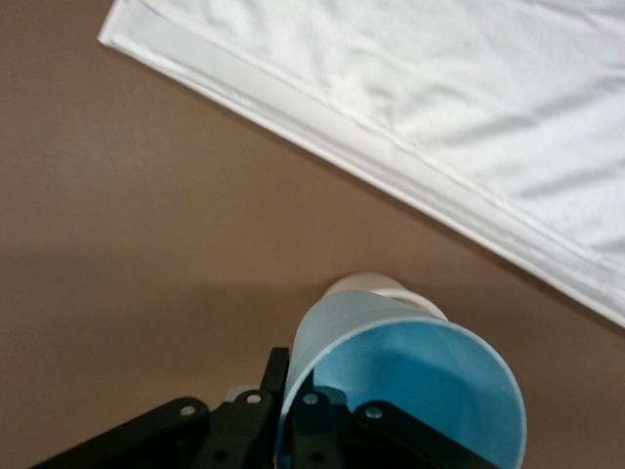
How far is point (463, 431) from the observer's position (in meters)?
0.155

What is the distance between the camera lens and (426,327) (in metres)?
0.185

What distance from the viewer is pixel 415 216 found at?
322mm

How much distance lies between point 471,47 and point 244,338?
0.307 m

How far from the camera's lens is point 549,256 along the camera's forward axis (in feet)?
1.057

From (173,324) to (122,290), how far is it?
0.051 m

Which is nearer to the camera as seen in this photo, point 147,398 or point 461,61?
point 461,61

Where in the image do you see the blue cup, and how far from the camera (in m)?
[406, 390], 0.191 m

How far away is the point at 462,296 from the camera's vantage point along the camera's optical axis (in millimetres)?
330

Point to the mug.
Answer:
(376, 285)

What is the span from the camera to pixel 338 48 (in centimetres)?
30.3

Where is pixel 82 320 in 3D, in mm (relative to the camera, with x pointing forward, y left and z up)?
(320, 199, -70)

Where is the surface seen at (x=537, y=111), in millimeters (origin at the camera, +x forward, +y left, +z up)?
(312, -185, 105)

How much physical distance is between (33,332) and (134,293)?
0.303ft

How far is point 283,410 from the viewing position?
117mm

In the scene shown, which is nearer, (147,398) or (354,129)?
(354,129)

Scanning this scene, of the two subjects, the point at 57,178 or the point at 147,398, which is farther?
the point at 147,398

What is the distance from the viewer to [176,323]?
32.3cm

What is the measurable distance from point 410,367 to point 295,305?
0.488 ft
